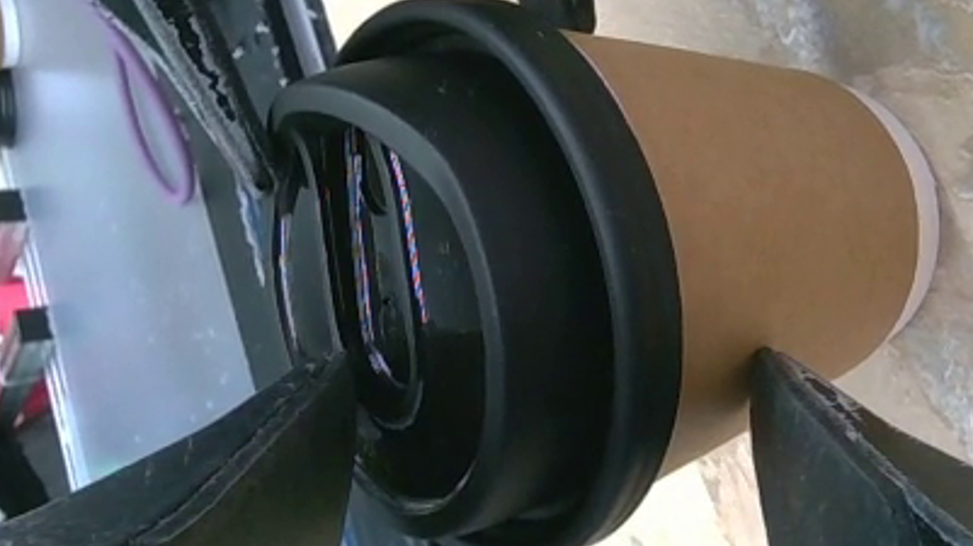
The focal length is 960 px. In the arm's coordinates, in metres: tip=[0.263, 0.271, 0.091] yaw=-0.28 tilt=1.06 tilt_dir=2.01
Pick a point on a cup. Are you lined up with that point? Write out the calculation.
Cup: pixel (629, 217)
Where the gripper would land, going straight down: (556, 372)
Error right in the picture ≈ 0.027 m
Error up in the picture ≈ 0.028 m
Picture right, in the arm's axes = (cos(yaw), sin(yaw)) = (cos(-0.28), sin(-0.28)) = (0.961, -0.276)
Picture up, in the arm's axes = (-sin(yaw), cos(yaw)) = (0.276, 0.961)
Move = error right × picture right + error up × picture up = 0.027 × (0.961, -0.276) + 0.028 × (0.276, 0.961) = (0.034, 0.019) m
New position = tip + move = (0.263, 0.271) + (0.034, 0.019) = (0.297, 0.290) m
Distance to move = √(0.034² + 0.019²) = 0.039 m
Lined up (within 0.02 m)? 0.039 ≥ 0.02, so no
